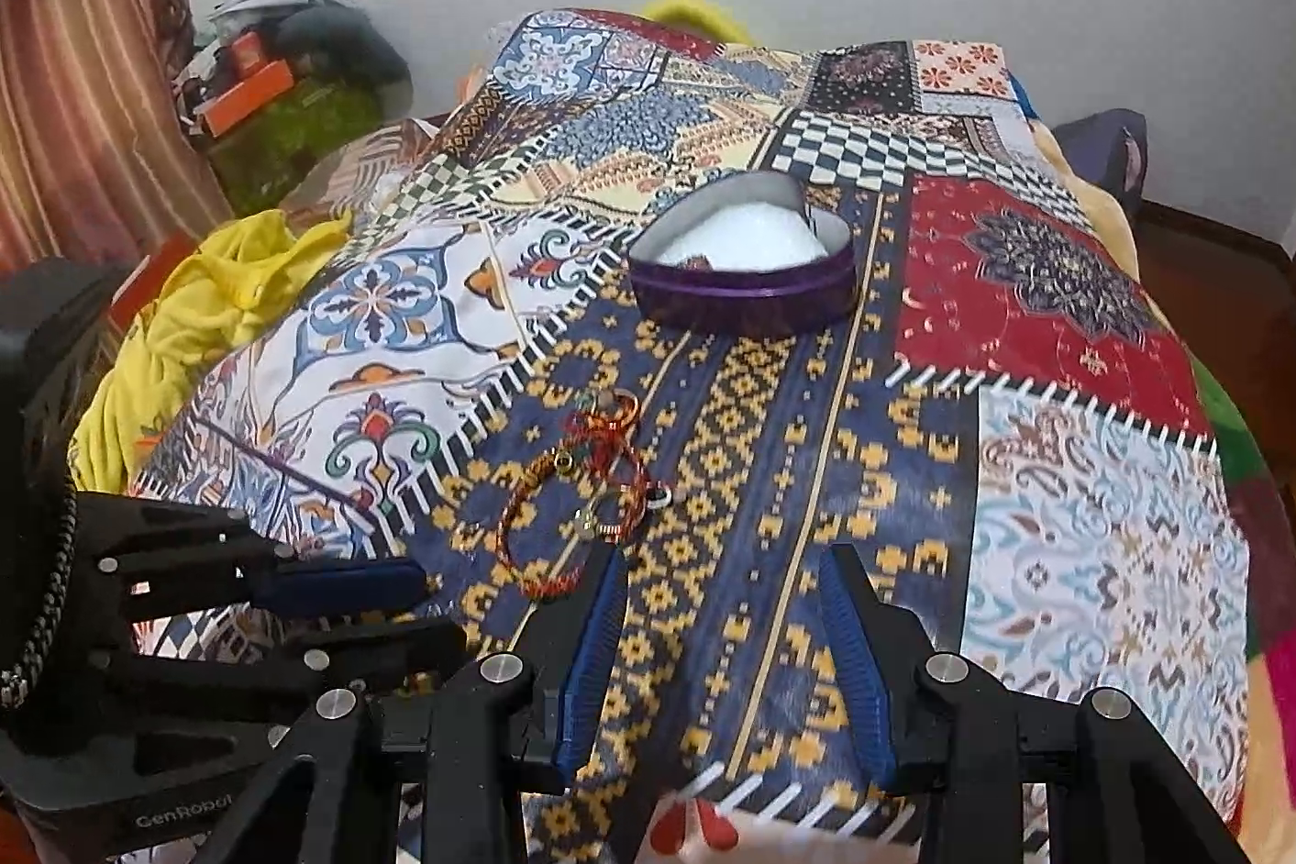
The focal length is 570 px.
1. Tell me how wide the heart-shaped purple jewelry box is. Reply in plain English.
The heart-shaped purple jewelry box measures 0.097 meters across.
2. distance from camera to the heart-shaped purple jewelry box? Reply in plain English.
The camera sees the heart-shaped purple jewelry box at a depth of 0.227 meters.
